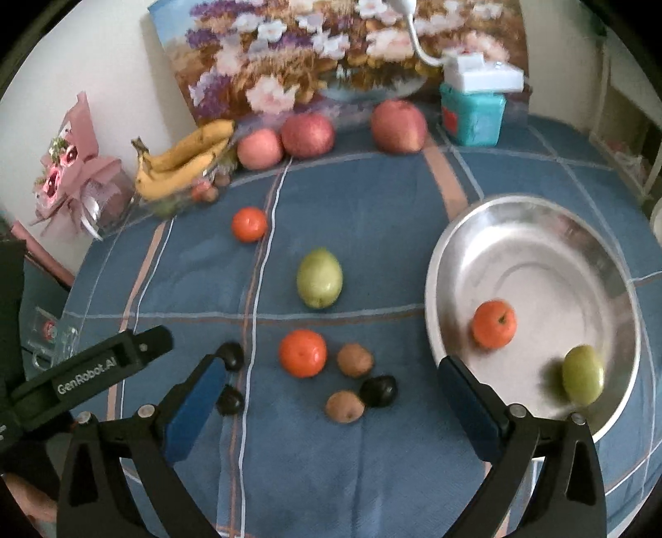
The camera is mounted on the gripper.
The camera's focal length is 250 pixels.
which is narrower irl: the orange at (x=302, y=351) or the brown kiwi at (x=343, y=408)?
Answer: The brown kiwi.
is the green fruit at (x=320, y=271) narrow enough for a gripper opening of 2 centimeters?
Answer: No.
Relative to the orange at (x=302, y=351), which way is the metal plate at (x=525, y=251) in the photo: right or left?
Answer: Right.
